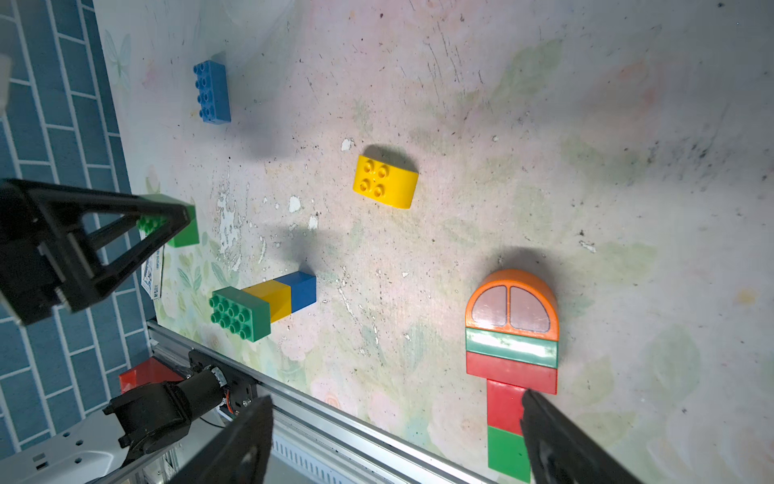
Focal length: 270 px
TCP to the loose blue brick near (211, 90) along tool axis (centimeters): 32.7
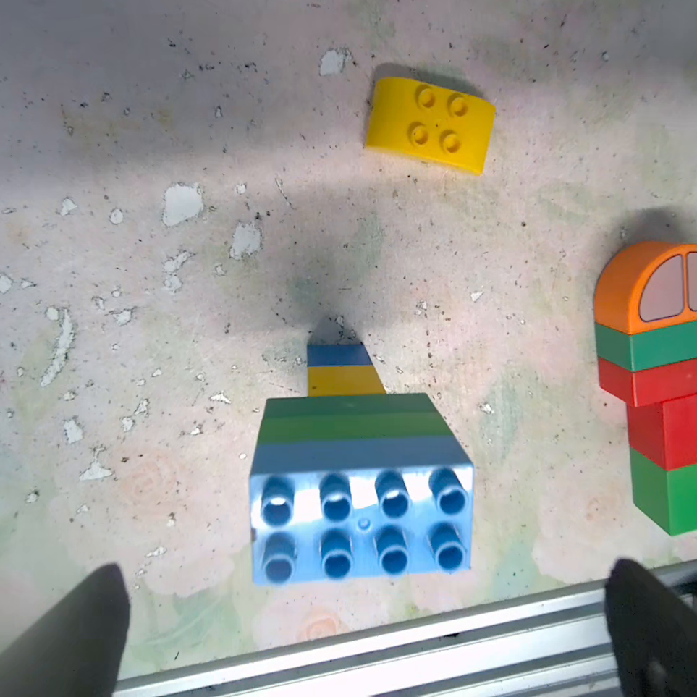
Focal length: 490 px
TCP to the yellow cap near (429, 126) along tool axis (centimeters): 18.2
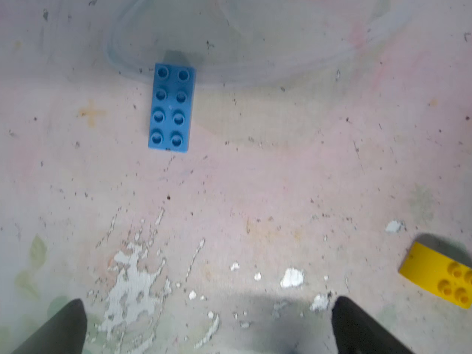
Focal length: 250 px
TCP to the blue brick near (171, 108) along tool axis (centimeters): 13.5
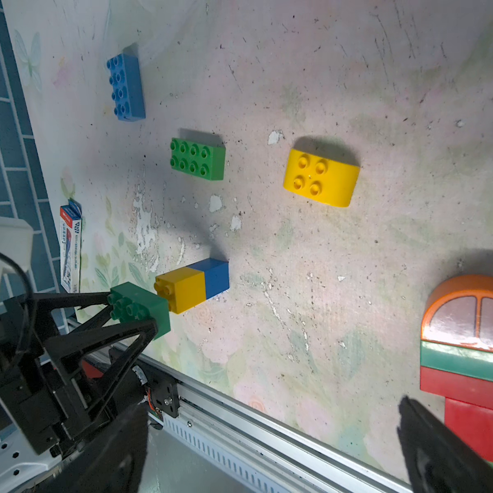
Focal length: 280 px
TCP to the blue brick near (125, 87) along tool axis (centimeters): 32.8
